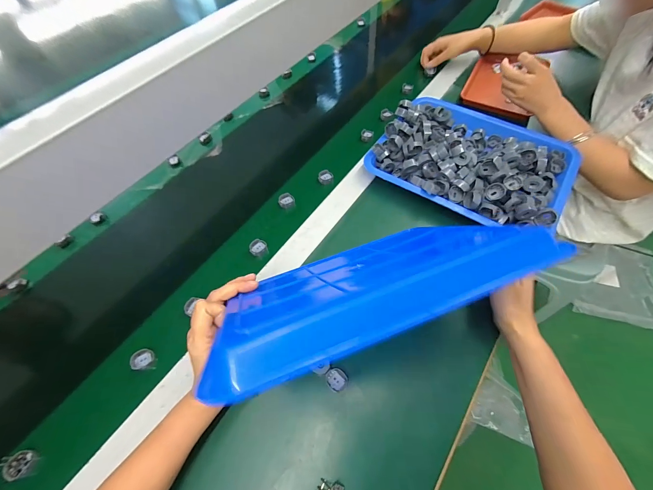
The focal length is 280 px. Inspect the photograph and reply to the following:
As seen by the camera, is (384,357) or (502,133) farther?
(502,133)

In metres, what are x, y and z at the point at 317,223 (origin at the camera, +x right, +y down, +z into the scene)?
(-0.017, -0.039, 0.505)

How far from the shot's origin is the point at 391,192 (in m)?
0.54

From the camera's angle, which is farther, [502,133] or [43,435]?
[502,133]

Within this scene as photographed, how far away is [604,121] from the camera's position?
0.55 metres

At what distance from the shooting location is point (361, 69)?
1.25 m

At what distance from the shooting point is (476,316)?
412mm

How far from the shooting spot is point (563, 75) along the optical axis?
69.9cm

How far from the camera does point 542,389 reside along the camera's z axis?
1.072 feet

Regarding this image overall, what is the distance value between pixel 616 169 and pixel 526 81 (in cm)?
22.5

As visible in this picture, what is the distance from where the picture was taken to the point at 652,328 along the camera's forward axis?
104.0 cm

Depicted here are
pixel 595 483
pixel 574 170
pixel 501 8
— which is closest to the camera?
pixel 595 483

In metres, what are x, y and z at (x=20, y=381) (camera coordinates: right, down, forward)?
(-0.892, 0.396, 0.826)

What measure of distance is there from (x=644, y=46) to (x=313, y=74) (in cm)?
110.6

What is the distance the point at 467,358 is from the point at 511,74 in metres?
0.52

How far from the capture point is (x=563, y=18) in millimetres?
635

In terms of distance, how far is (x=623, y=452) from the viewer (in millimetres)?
944

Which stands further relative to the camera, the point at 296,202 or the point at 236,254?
the point at 296,202

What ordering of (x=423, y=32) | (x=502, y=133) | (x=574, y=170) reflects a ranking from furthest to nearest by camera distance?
1. (x=423, y=32)
2. (x=502, y=133)
3. (x=574, y=170)

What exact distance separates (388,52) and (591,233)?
1.46 metres

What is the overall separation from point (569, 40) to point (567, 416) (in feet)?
2.59

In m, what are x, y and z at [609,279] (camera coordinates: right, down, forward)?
(1.176, 0.143, 1.176)

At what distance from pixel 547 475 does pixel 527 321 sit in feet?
0.56
